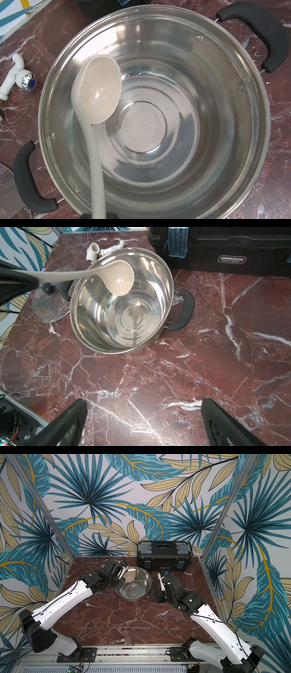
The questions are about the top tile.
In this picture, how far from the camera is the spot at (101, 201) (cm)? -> 8.9
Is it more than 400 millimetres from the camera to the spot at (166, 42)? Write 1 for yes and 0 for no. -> 0
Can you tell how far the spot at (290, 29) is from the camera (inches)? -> 14.9
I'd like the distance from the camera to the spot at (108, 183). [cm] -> 29.1
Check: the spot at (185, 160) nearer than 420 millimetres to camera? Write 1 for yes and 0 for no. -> 1
